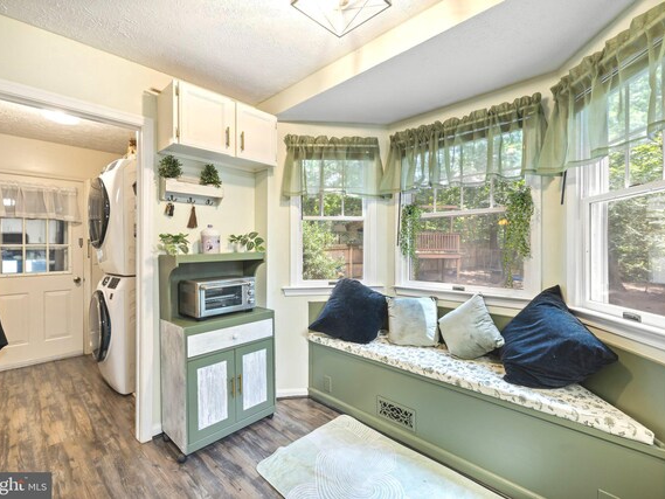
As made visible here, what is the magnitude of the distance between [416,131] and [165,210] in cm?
200

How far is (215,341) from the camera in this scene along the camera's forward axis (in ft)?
6.78

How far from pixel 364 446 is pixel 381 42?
8.28 feet

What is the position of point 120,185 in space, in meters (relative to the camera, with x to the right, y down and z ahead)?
(-1.84, -0.56, 2.77)

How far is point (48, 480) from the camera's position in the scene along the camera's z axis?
1762mm

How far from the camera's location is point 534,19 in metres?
1.45

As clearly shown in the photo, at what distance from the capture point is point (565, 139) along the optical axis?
5.68 feet

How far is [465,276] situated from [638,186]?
1.16m

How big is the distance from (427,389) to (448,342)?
1.20 ft

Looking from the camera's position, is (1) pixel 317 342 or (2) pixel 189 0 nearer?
(2) pixel 189 0

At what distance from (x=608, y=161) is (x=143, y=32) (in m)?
2.72

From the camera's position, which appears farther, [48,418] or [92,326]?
[92,326]

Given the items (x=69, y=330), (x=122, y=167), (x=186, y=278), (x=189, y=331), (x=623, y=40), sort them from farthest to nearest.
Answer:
(x=69, y=330) → (x=122, y=167) → (x=186, y=278) → (x=189, y=331) → (x=623, y=40)

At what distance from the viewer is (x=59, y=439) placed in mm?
2177

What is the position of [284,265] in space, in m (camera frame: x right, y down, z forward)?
(-0.41, 0.14, 2.69)

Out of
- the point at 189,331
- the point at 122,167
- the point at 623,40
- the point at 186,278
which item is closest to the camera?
the point at 623,40

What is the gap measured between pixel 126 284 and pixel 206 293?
1205 mm

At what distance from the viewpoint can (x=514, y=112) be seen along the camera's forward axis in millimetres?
1978

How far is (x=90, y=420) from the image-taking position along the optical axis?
95.1 inches

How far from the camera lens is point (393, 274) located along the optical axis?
2733mm

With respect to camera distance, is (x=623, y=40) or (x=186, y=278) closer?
(x=623, y=40)

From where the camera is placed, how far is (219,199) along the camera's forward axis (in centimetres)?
252

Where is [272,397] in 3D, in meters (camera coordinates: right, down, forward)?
(-0.45, 1.13, 2.37)
